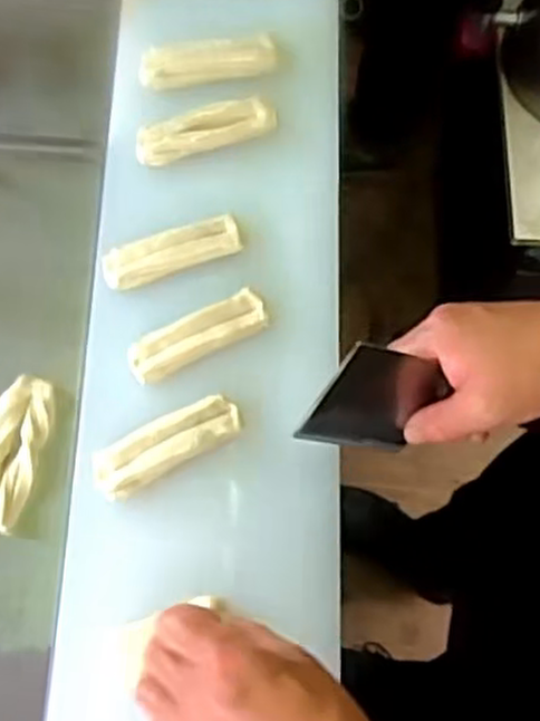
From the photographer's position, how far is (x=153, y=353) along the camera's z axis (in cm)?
62.1

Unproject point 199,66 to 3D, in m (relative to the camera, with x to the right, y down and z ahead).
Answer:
(-0.061, -0.239, 0.700)

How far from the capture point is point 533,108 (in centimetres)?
126.2

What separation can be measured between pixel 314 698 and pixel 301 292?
12.36 inches

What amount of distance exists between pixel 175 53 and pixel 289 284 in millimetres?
218

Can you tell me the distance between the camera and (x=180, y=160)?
66.8cm

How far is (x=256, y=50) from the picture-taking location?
710 millimetres

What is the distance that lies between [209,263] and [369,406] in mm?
191

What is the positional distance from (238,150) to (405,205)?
101.2 centimetres

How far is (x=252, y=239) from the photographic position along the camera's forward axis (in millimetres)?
645

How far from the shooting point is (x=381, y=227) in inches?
65.68

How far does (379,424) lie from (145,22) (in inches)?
16.47

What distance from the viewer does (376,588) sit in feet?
4.649

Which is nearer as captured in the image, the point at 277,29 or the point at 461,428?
the point at 461,428

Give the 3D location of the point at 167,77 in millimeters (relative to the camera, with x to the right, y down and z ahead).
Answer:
(-85, -229, 693)

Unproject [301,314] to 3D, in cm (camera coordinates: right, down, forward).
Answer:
(2.2, -3.3, 63.7)

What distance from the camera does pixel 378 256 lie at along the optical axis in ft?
5.403

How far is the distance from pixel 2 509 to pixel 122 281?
193 millimetres

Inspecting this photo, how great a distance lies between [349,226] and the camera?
1.670 metres
